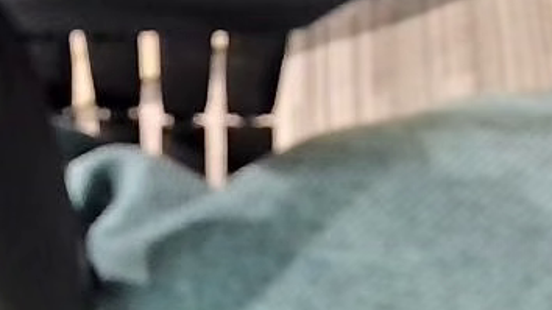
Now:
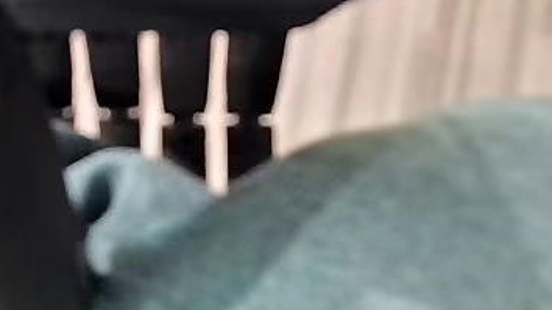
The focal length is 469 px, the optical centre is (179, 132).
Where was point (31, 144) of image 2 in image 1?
on the gripper
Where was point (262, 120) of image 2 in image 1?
on the gripper
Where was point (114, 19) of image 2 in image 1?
on the gripper
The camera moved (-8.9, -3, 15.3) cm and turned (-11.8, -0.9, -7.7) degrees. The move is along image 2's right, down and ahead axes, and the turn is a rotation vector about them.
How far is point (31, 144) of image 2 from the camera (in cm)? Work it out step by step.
Same point in image 1: it moves with the camera, so can't triangulate
Estimated depth ≈ 7.0 cm
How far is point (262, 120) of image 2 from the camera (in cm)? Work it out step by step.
Same point in image 1: it moves with the camera, so can't triangulate
Estimated depth ≈ 11.4 cm
